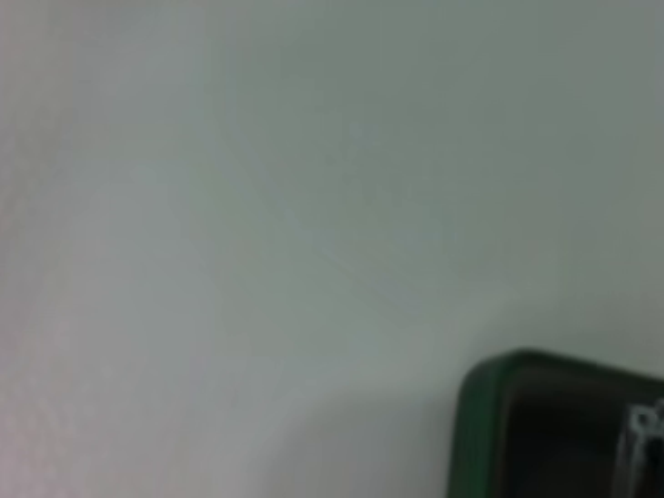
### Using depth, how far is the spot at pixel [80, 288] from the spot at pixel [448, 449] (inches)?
2.9 inches

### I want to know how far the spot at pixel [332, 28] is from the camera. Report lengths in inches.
8.8 inches

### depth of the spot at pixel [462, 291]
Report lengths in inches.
8.6 inches

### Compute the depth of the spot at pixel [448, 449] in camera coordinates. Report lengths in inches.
8.3 inches

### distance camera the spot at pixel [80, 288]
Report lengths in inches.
7.7 inches

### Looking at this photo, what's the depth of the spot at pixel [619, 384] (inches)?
8.2 inches

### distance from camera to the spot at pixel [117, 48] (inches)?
8.1 inches

